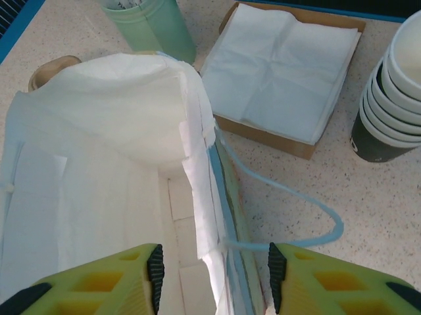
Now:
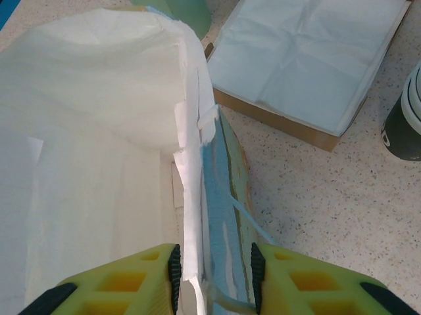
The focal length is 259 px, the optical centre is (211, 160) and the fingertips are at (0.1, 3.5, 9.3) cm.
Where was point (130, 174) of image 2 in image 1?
[134, 189]
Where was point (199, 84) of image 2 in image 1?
[200, 104]
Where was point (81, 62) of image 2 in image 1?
[100, 93]
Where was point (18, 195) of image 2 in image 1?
[48, 204]
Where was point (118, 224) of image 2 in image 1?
[126, 232]
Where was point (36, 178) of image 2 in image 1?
[61, 190]
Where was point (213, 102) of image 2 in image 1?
[211, 116]
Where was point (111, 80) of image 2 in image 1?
[122, 106]
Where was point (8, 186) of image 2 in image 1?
[41, 195]
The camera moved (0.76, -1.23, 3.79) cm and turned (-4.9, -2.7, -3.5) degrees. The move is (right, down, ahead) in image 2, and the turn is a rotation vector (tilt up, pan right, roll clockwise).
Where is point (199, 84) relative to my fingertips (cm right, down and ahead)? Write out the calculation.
Same point in image 1: (200, 104)
Lens distortion: small
With the camera's turn undone = (200, 104) rotated by (4.9, 2.7, 3.5) degrees = (216, 80)
Disparity in x = 216 − 199 = 17 px
Pixels from centre = 216 − 211 = 5 px
Depth = (focal length × move right − pixels from centre × move ahead) ÷ disparity = (259 × 0.76 − 5 × 3.79) ÷ 17 = (196.84 − 18.95) ÷ 17 = 177.89 ÷ 17 = 10.5 cm
Right of the camera = (x − centre x) × depth ÷ focal length = (199 − 211) × 10.5 ÷ 259 = -0.5 cm
Down from the camera = (y − centre y) × depth ÷ focal length = (84 − 160) × 10.5 ÷ 259 = -3.1 cm
Offset = (right, down, depth) − fingertips = (-0.5, -3.1, 10.5) − (0.1, 3.5, 9.3) = (-0.6, -6.6, 1.2) cm
If I closed now, would that point be between the fingertips? no
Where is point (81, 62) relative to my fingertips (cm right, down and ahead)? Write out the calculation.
Same point in image 1: (100, 93)
Lens distortion: small
With the camera's turn undone = (100, 93) rotated by (4.9, 2.7, 3.5) degrees = (116, 64)
Disparity in x = 116 − 81 = 35 px
Pixels from centre = 116 − 211 = -95 px
Depth = (focal length × move right − pixels from centre × move ahead) ÷ disparity = (259 × 0.76 − (-95) × 3.79) ÷ 35 = (196.84 − (-360.05)) ÷ 35 = 556.89 ÷ 35 = 15.9 cm
Right of the camera = (x − centre x) × depth ÷ focal length = (81 − 211) × 15.9 ÷ 259 = -8.0 cm
Down from the camera = (y − centre y) × depth ÷ focal length = (62 − 160) × 15.9 ÷ 259 = -6.0 cm
Offset = (right, down, depth) − fingertips = (-8.0, -6.0, 15.9) − (0.1, 3.5, 9.3) = (-8.1, -9.5, 6.6) cm
If I closed now, would that point be between the fingertips? no
